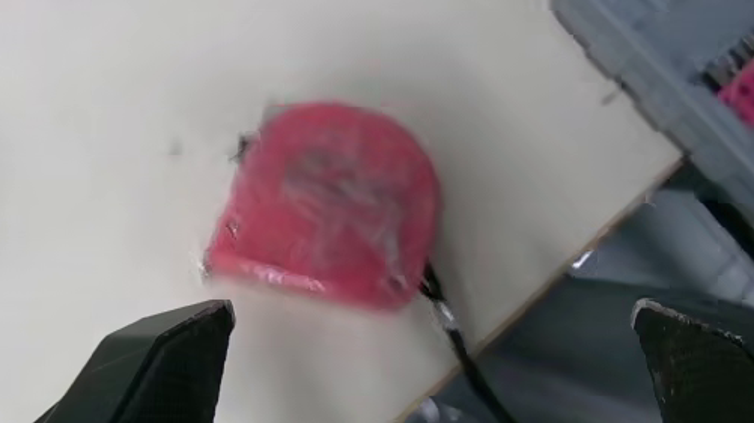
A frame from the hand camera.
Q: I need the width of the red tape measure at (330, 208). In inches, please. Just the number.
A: 2.2
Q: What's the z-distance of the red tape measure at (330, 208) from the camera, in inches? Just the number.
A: 6.4
